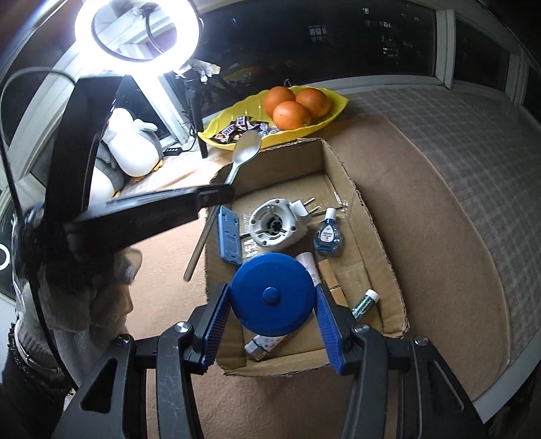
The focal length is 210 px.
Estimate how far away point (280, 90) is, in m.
0.358
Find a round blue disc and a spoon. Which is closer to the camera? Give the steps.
Round blue disc: at (273, 291), depth ≈ 11.1 cm
Spoon: at (249, 145), depth ≈ 21.4 cm
Depths: 11.1 < 21.4
Closer: round blue disc
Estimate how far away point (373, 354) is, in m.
0.060
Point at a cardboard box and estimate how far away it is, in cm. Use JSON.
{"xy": [303, 170], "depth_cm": 30.3}
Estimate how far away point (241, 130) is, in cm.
37.6
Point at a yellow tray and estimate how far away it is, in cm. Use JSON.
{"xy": [249, 107], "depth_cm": 42.7}
